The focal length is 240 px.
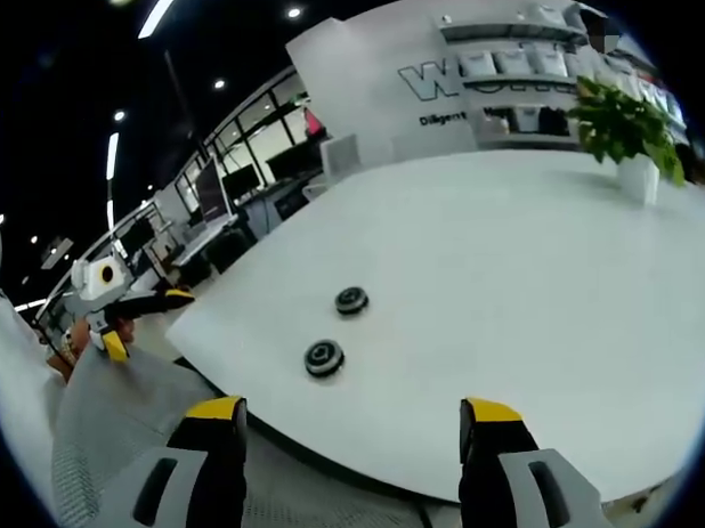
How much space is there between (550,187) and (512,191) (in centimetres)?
11.2

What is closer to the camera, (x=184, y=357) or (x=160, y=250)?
(x=184, y=357)

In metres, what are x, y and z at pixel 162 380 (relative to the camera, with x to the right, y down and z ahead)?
(-0.277, 0.161, 0.237)

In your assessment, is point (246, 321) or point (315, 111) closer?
point (246, 321)

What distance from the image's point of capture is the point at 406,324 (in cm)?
25.7

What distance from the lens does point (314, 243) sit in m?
0.56

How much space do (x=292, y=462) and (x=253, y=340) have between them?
205 mm

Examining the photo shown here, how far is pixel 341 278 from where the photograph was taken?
387 millimetres

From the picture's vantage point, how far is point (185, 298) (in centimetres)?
28.4

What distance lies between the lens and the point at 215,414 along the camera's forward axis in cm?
7.9

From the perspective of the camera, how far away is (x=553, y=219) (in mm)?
313

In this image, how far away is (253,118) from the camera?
3120 millimetres

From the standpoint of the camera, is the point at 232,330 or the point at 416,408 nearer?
the point at 416,408

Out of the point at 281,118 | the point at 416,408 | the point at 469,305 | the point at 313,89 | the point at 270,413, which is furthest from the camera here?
the point at 281,118

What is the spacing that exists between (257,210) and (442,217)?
202.8 centimetres

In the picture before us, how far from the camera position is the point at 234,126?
3293 mm

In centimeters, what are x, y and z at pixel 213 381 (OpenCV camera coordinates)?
(-20.2, 16.6, 27.7)

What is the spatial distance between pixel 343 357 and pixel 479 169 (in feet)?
2.38

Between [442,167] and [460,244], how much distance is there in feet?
1.95

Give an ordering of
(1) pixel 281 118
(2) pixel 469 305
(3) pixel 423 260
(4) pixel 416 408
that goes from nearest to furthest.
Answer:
(4) pixel 416 408 → (2) pixel 469 305 → (3) pixel 423 260 → (1) pixel 281 118

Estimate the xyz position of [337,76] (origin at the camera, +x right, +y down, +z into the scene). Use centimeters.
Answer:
(-16.0, -197.0, 196.1)

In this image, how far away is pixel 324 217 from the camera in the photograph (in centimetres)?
72.5

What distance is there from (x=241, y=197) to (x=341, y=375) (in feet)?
9.16
